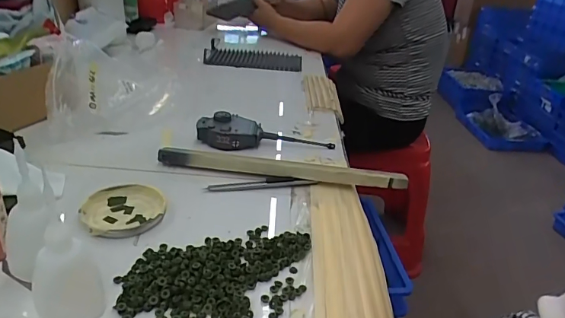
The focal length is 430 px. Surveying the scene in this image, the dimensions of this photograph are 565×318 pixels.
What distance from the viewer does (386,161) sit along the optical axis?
1.31 meters

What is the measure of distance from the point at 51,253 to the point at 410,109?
3.877 feet

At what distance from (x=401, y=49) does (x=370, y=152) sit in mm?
313

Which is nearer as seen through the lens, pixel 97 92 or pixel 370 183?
pixel 370 183

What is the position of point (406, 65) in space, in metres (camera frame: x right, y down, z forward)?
(0.353, -0.268, 1.218)

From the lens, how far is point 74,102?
22.77 inches

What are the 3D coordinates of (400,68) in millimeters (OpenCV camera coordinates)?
(339, -260, 1231)

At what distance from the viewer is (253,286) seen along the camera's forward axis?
1.164 ft

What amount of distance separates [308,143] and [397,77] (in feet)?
2.44

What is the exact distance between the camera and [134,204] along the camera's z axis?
17.67 inches

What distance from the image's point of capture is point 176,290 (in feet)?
1.09

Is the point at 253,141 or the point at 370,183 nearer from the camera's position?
the point at 370,183

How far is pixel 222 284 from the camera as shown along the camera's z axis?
34.4cm

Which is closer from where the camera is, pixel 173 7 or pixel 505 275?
pixel 173 7

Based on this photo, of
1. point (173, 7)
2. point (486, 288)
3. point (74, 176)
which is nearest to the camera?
point (74, 176)

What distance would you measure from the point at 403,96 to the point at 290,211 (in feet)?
2.98

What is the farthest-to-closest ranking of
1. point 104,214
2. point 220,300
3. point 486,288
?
point 486,288, point 104,214, point 220,300

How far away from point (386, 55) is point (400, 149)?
30.0cm

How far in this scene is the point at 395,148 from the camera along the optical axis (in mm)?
1324

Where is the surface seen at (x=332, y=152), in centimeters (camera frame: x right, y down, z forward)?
(6.9, -0.9, 58.8)

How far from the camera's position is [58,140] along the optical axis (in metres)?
0.55

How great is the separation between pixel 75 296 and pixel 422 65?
1.17 m

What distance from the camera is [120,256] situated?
1.232 ft
